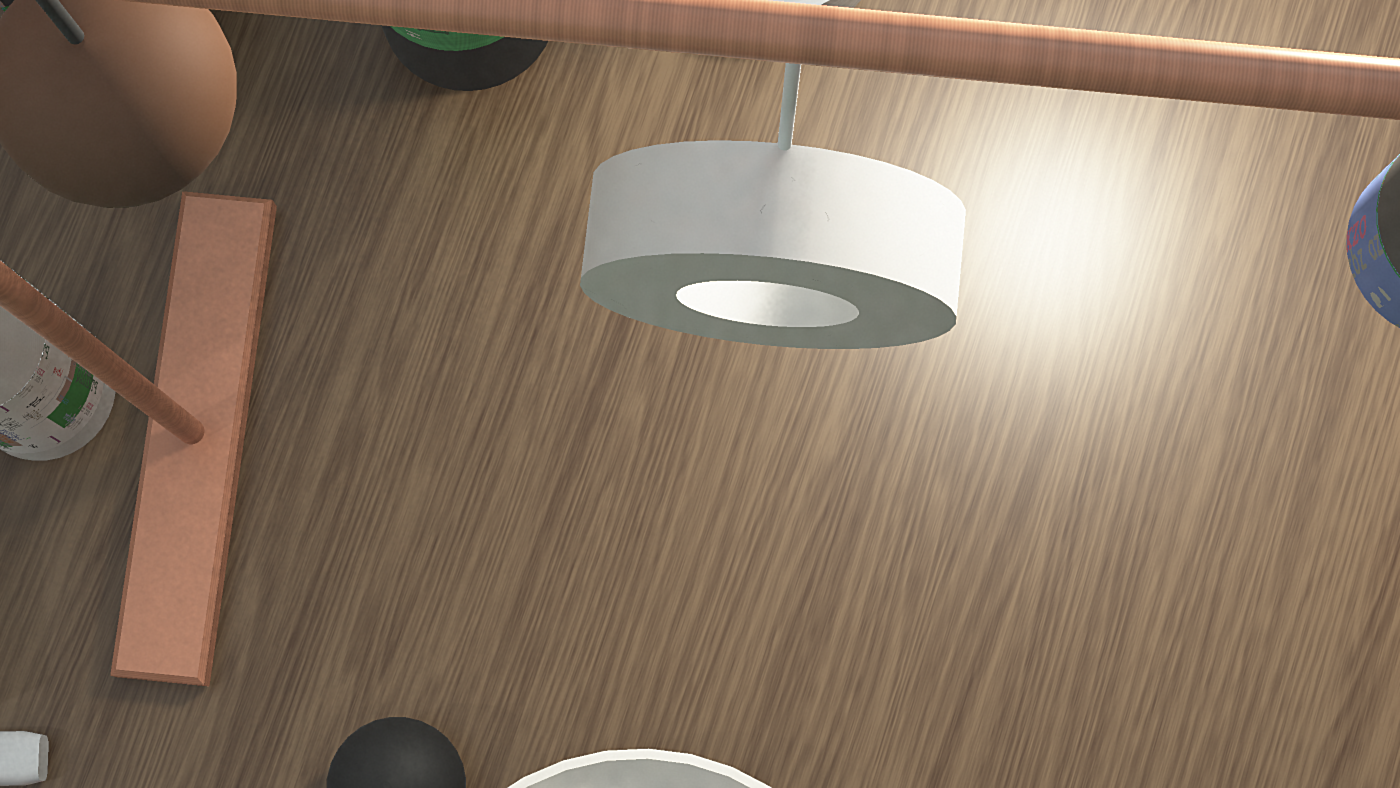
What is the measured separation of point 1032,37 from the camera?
1.008 ft

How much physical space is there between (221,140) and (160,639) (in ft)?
1.240

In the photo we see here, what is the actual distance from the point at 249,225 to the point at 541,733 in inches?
7.55

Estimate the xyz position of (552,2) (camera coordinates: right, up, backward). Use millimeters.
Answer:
(-20, 54, -308)

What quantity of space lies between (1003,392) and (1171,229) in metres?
0.080

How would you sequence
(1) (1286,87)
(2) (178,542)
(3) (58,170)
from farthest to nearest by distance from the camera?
(2) (178,542) > (3) (58,170) > (1) (1286,87)

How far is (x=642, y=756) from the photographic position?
684 millimetres

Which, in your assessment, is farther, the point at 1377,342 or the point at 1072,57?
the point at 1377,342

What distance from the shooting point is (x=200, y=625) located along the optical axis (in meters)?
0.711

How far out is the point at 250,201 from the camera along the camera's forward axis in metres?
0.738

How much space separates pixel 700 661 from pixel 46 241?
259mm

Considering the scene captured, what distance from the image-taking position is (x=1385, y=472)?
731 mm

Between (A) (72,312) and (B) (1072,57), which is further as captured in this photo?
(A) (72,312)

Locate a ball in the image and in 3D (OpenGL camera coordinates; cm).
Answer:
(114, 98), at (-9.0, 4.5, -34.5)

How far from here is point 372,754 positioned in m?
0.675

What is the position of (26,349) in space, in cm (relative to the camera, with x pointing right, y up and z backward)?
(-19.4, 1.3, -64.5)

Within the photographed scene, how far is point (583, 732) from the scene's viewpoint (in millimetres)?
716

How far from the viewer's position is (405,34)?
2.346 ft
